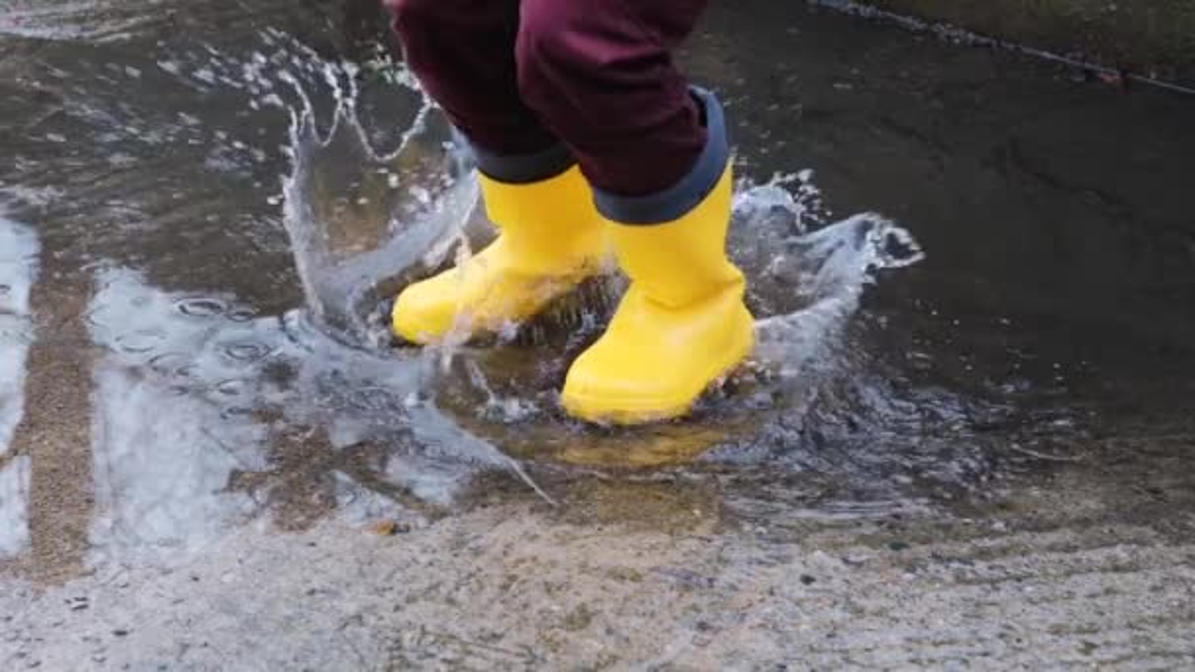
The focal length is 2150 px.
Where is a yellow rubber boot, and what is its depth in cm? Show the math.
Pixel: (667, 321)
Opposite edges: (616, 423), (730, 169)
Span in pixels = √((730 - 616)² + (423 - 169)²) = 278 px
Actual span ≈ 21.5 cm
Distance from the camera = focal length × actual span / span in pixels = 2150 × 21.5 / 278 = 166.3 cm
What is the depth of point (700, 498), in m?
1.512
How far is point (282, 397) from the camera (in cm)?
166.2
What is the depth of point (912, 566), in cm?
141.8
